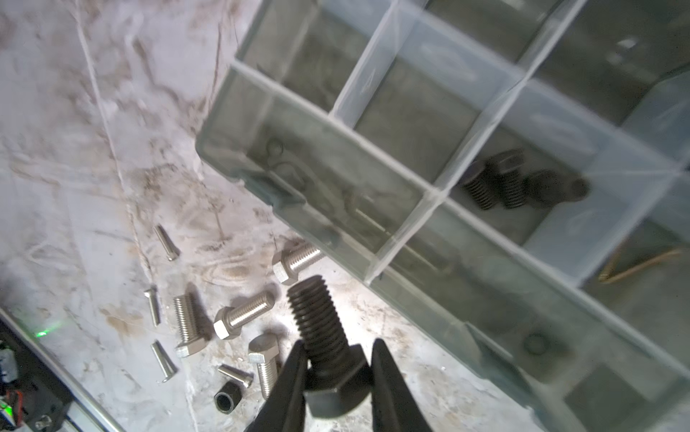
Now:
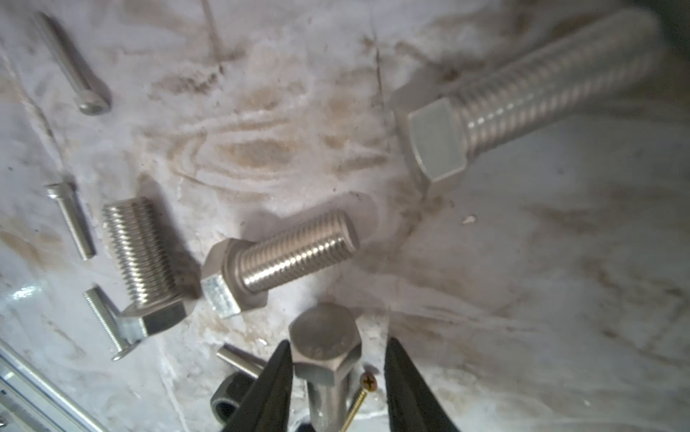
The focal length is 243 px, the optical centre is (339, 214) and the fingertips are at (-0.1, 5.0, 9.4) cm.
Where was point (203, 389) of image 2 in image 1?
[209, 397]
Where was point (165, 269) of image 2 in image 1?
[196, 325]
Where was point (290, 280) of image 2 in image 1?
[249, 321]
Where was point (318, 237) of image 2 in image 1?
[259, 302]
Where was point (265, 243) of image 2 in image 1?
[239, 307]
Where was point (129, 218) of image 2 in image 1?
[183, 302]
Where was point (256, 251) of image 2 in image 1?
[235, 310]
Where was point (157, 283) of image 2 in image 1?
[192, 331]
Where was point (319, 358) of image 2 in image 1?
[258, 351]
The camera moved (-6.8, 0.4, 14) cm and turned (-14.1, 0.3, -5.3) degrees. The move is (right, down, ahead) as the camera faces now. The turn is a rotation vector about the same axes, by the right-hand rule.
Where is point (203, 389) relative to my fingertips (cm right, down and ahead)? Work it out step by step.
In image 1: (209, 397)
Lens distortion: small, but non-square pixels can throw off triangulation
Depth by eye: about 13.4 cm
Right of the camera: about -7.6 cm
Down from the camera: about 9.0 cm
From the fingertips = (right, down, depth) - fingertips = (-7.6, 9.0, 13.4) - (-0.1, 5.0, 9.4) = (-7.5, 4.0, 4.0) cm
Would the fingertips close on that exact spot? no
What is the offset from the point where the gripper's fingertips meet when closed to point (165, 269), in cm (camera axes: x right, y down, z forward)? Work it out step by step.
In image 1: (196, 325)
Lens distortion: small
Corrected for the turn = (196, 325) rotated by (14.1, -0.3, 5.3) degrees = (198, 247)
Shift in x = 198 - 165 = 33 px
Pixels from centre = 198 - 339 = -141 px
Depth = (focal length * move right - pixels from centre * move ahead) / shift = (243 * (-6.8) - (-141) * 14) / 33 = (-1652.4 - (-1974)) / 33 = 321.6 / 33 = 9.7 cm
Right of the camera: about -7.0 cm
Down from the camera: about 2.0 cm
From the fingertips = (right, down, depth) - fingertips = (-7.0, 2.0, 9.7) - (-0.1, 5.0, 9.4) = (-6.9, -3.0, 0.3) cm
Would the fingertips close on that exact spot? no
